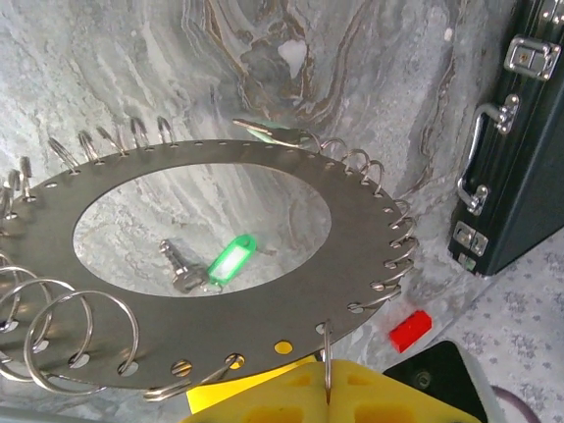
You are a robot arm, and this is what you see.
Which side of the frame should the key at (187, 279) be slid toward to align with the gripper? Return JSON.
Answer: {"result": "right"}
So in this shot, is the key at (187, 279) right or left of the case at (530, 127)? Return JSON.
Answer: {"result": "left"}
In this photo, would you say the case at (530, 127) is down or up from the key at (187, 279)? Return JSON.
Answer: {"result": "up"}
